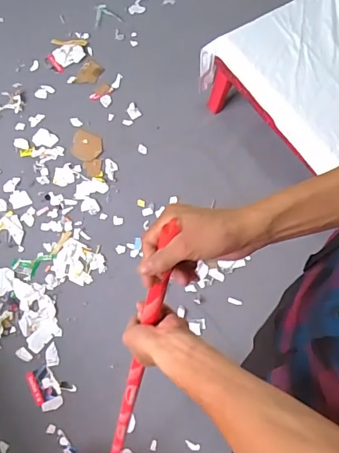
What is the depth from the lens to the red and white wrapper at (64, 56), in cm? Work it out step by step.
Edges: (51, 63), (83, 47)
Actual size across the line of sight ≈ 15.1 cm
Size in the image = √((83 − 51)² + (63 − 47)²) = 36 px
Focal length ≈ 420 px
Distance from the camera = focal length × actual size / size in the image = 420 × 15.1 / 36 = 176.2 cm
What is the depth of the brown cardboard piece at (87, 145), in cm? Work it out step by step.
Edges: (84, 130), (84, 161)
Actual size across the line of sight ≈ 12.1 cm
Size in the image = 161 − 130 = 31 px
Distance from the camera = focal length × actual size / size in the image = 420 × 12.1 / 31 = 163.9 cm
